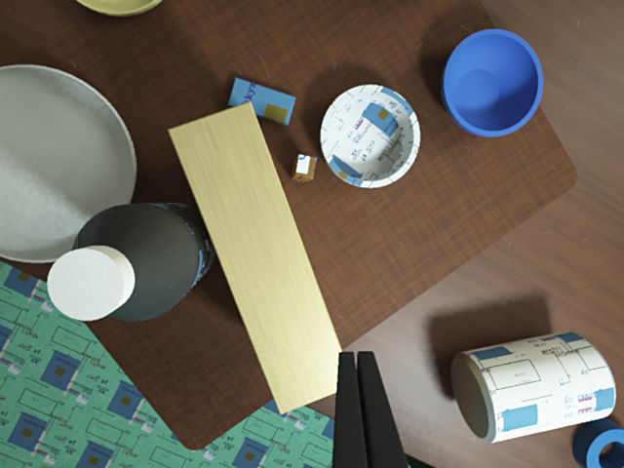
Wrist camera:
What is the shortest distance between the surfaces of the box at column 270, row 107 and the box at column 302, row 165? Approximately 3 cm.
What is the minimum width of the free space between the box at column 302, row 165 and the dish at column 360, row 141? Approximately 1 cm.
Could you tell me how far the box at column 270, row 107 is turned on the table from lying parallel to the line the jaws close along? Approximately 18°.
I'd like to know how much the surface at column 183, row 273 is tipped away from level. Approximately 62°.
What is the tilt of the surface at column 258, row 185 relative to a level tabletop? Approximately 0°.
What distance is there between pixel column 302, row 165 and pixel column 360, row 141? Approximately 8 cm.
